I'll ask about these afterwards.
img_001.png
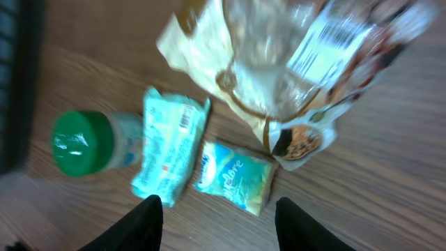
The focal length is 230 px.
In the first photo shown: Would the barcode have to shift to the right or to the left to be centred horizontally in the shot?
left
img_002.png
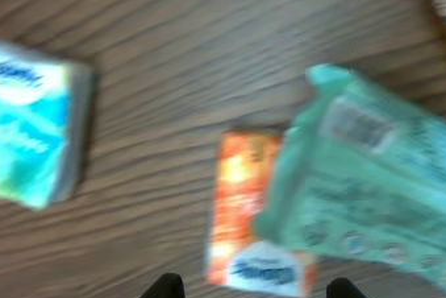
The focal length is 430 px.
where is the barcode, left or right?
right
